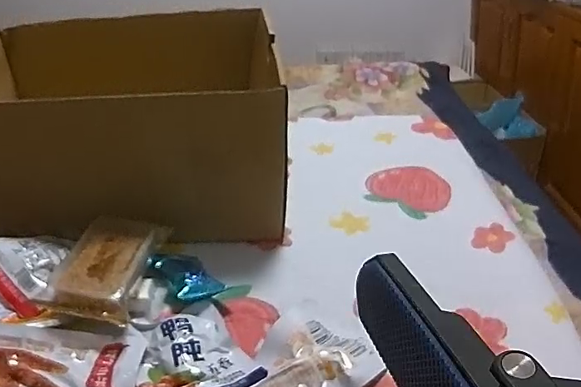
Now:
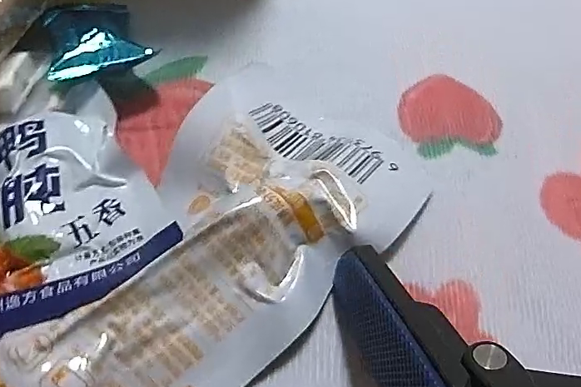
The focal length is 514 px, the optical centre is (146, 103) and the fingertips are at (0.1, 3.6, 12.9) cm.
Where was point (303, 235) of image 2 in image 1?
[326, 375]
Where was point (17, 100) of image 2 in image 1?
[151, 305]
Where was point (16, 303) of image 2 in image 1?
out of view
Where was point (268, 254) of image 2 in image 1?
[311, 381]
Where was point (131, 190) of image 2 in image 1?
[234, 354]
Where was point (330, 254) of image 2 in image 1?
[337, 385]
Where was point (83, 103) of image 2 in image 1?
[201, 311]
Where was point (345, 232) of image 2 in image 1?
[346, 376]
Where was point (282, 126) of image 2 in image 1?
[320, 331]
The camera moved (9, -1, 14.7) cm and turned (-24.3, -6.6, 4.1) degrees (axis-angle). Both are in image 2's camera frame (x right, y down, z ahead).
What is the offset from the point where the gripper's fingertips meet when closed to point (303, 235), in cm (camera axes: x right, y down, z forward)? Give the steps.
Match in image 1: (326, 375)
Lens distortion: too large to triangulate
Depth ≈ 11.3 cm
Right of the camera ≈ 3.7 cm
Down from the camera ≈ 3.1 cm
Offset = (right, down, depth) - fingertips = (3.7, 3.1, 11.3) - (0.1, 3.6, 12.9) = (3.6, -0.5, -1.6) cm
Is that point where the fingertips would close? maybe
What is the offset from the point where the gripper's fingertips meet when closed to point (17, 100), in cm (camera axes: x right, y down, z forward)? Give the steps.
Match in image 1: (151, 305)
Lens distortion: small
Corrected for the turn = (151, 305) rotated by (24.3, 6.6, -4.1) degrees = (215, 75)
Shift in x = 215 - 17 = 198 px
Pixels from centre = 215 - 146 = 69 px
Depth = (focal length · move right - pixels from centre · move ahead) / shift = (514 · 9 - 69 · 14.7) / 198 = (4626 - 1014.3) / 198 = 3611.7 / 198 = 18.2 cm
Right of the camera = (x - centre x) · depth / focal length = (17 - 146) · 18.2 / 514 = -4.6 cm
Down from the camera = (y - centre y) · depth / focal length = (100 - 103) · 18.2 / 514 = -0.1 cm
Offset = (right, down, depth) - fingertips = (-4.6, -0.1, 18.2) - (0.1, 3.6, 12.9) = (-4.7, -3.7, 5.3) cm
Is that point where the fingertips would close? no
